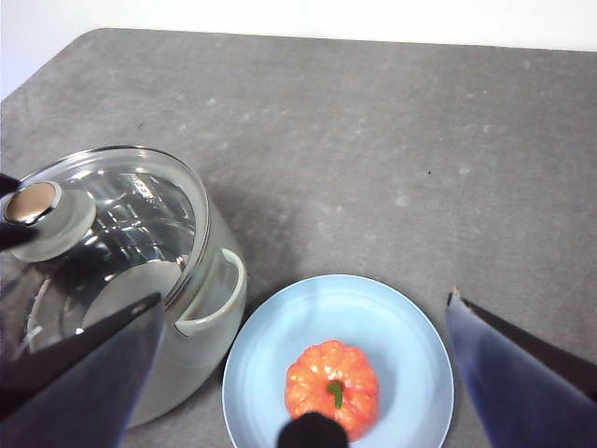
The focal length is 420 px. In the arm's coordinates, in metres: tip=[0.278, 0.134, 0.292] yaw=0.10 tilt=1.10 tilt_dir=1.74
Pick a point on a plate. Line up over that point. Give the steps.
Plate: at (281, 327)
Going straight down, the gripper lands: below the image
Offset right in the image ≈ -0.054 m
Offset up in the image ≈ 0.133 m
Image right, in the arm's axes = (cos(yaw), sin(yaw)) = (cos(0.10), sin(0.10)) = (0.995, 0.100)
Image up, in the arm's axes = (-sin(yaw), cos(yaw)) = (-0.100, 0.995)
Move = offset right × image right + offset up × image up = -0.054 × (0.995, 0.100) + 0.133 × (-0.100, 0.995) = (-0.067, 0.127) m
Target = tip + move = (0.278, 0.134) + (-0.067, 0.127) = (0.211, 0.261) m
Distance to move = √((-0.067)² + 0.127²) = 0.144 m
Lined up before the move (within 0.02 m)? 0.144 ≥ 0.02, so no
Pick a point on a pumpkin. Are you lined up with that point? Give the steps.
Pumpkin: at (331, 386)
Going straight down, the gripper lands: below the image
Offset right in the image ≈ -0.004 m
Offset up in the image ≈ 0.054 m
Image right, in the arm's axes = (cos(yaw), sin(yaw)) = (cos(0.10), sin(0.10)) = (0.995, 0.100)
Image up, in the arm's axes = (-sin(yaw), cos(yaw)) = (-0.100, 0.995)
Move = offset right × image right + offset up × image up = -0.004 × (0.995, 0.100) + 0.054 × (-0.100, 0.995) = (-0.009, 0.053) m
Target = tip + move = (0.278, 0.134) + (-0.009, 0.053) = (0.269, 0.187) m
Distance to move = √((-0.009)² + 0.053²) = 0.054 m
Lined up (within 0.02 m)? 0.054 ≥ 0.02, so no
